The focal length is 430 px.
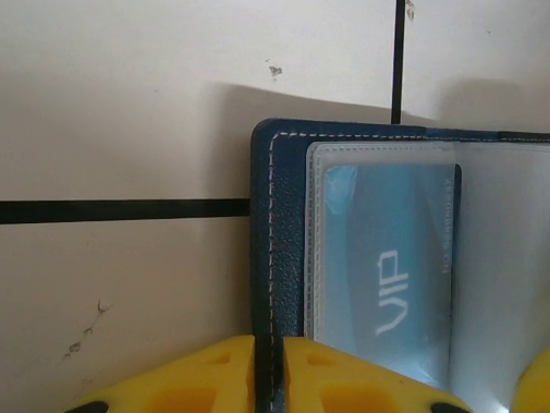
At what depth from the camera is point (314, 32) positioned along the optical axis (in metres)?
0.105

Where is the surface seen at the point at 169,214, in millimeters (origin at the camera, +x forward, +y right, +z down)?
(88, -22, 2)

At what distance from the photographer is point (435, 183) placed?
11.7 cm

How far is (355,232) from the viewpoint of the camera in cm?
10.1

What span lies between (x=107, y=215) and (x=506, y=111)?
142 millimetres

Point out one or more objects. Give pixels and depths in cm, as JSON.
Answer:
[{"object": "navy wallet", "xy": [278, 219], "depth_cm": 8.9}, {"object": "blue card marked VIP", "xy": [386, 263], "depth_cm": 10.9}]

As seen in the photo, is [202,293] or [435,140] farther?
[435,140]

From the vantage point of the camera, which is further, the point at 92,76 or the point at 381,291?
the point at 381,291

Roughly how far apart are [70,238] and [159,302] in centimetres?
2.2

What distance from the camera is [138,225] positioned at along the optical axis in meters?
0.084

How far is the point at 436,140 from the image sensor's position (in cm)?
11.8

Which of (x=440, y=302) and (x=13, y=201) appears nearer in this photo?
(x=13, y=201)

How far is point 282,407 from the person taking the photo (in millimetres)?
95

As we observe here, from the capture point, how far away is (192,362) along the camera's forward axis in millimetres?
77

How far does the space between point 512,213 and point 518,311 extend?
26 mm

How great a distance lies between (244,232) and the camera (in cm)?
9.8

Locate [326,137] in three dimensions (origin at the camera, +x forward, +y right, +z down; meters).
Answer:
(0.094, 0.011, -0.015)

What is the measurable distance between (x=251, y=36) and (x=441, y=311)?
9.1 centimetres
